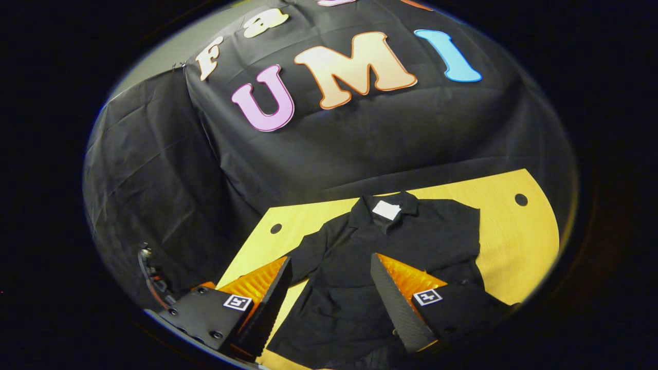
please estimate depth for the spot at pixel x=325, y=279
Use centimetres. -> 37.1 cm
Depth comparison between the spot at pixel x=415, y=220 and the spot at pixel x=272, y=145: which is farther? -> The spot at pixel x=272, y=145
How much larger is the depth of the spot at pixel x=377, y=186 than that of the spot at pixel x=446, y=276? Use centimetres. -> 48.6 cm
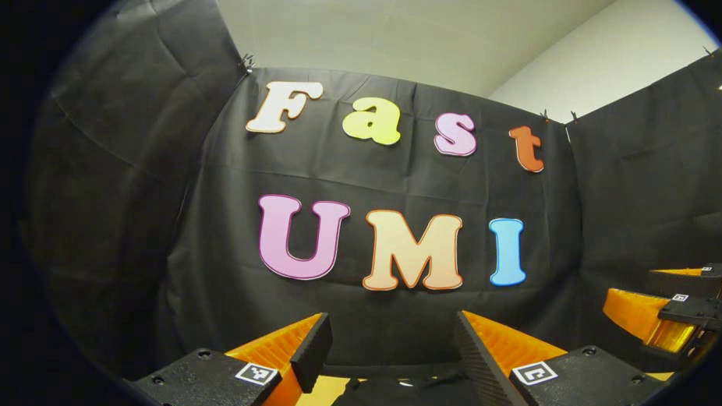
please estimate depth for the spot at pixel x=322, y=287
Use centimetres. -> 72.3 cm
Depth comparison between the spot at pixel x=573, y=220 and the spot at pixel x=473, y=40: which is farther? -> The spot at pixel x=473, y=40
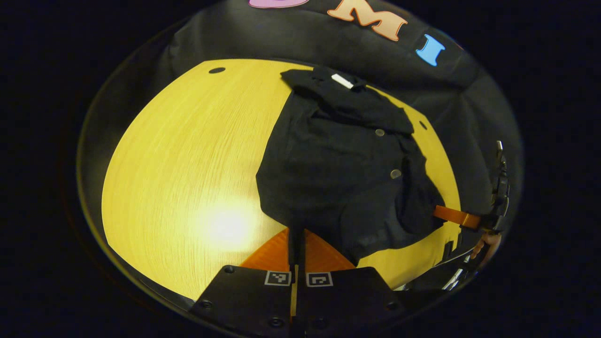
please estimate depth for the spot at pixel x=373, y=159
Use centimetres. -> 21.9 cm
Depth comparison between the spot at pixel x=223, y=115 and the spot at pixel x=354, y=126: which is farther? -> The spot at pixel x=354, y=126
